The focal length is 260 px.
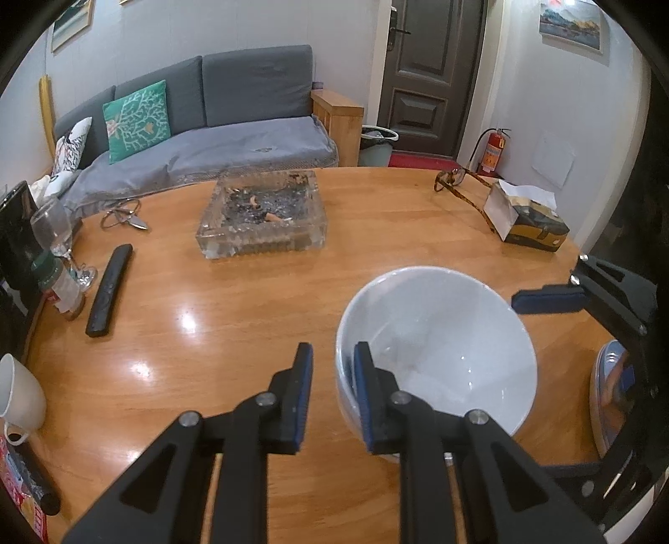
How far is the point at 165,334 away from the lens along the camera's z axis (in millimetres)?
211

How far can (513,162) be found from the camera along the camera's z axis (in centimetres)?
147.4

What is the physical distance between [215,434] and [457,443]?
77 millimetres

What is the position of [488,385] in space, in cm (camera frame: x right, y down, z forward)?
(9.4, 6.2, 12.7)

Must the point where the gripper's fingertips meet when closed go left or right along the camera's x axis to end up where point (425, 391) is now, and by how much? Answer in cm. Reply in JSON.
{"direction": "right", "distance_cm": 5.8}

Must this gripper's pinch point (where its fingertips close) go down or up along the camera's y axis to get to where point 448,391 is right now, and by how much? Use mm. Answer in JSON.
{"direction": "down", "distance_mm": 34}

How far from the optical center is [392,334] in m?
0.158

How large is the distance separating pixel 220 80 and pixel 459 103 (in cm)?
181.6

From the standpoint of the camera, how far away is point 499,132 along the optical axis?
142.4 cm

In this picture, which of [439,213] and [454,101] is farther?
[454,101]

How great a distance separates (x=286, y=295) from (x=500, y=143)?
2060 millimetres

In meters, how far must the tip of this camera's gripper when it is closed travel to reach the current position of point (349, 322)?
0.017

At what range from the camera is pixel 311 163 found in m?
0.838

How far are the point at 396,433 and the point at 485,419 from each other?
3.0cm

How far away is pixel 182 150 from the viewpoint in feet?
2.804

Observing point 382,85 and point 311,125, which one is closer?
point 311,125

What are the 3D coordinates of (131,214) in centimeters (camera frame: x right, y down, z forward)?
(-36.4, -12.4, 34.2)

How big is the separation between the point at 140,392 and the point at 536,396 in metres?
0.387

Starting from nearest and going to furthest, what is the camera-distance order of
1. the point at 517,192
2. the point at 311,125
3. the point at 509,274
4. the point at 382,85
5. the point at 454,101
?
the point at 509,274, the point at 517,192, the point at 311,125, the point at 382,85, the point at 454,101

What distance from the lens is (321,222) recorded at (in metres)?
0.280

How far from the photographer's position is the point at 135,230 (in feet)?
1.045

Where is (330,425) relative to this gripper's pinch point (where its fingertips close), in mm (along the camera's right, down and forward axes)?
(-3, 73, 44)

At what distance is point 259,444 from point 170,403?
0.553 feet

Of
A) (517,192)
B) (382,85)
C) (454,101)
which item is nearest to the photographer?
(517,192)

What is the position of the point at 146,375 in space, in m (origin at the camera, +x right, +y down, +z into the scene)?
(-0.174, 0.085, 0.179)

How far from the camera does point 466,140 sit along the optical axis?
1751 mm

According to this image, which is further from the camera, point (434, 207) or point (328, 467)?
point (434, 207)
